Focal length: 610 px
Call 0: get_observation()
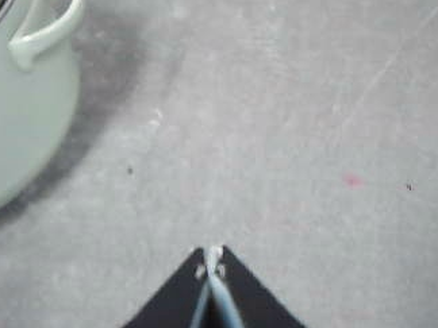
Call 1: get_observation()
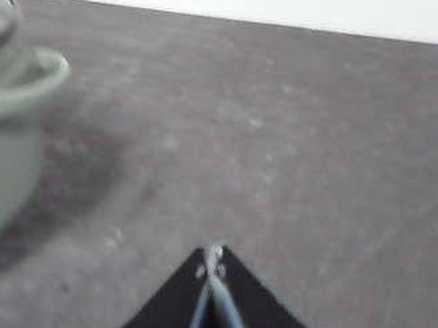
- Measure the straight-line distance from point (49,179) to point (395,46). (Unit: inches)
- 18.0 inches
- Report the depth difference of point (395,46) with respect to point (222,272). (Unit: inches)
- 24.1 inches
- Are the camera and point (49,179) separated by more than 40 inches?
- No
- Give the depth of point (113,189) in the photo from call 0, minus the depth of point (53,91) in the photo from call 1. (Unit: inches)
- 4.0 inches
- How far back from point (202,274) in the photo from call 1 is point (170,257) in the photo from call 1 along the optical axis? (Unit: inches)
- 11.2 inches
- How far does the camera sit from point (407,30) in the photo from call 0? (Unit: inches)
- 19.4 inches
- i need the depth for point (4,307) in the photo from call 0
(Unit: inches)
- 15.3 inches
